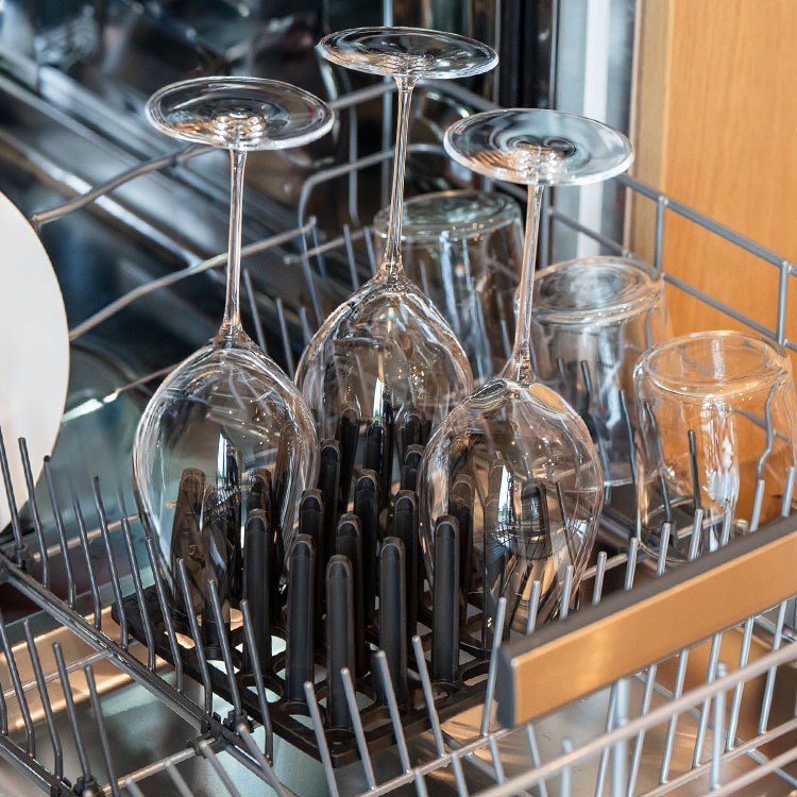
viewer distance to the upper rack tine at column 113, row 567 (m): 0.802
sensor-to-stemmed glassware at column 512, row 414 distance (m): 0.755
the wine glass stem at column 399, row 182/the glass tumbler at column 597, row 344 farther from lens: glass tumbler
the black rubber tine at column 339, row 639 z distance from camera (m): 0.720
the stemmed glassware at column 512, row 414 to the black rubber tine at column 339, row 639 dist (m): 0.110
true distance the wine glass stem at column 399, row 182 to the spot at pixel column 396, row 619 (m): 0.191
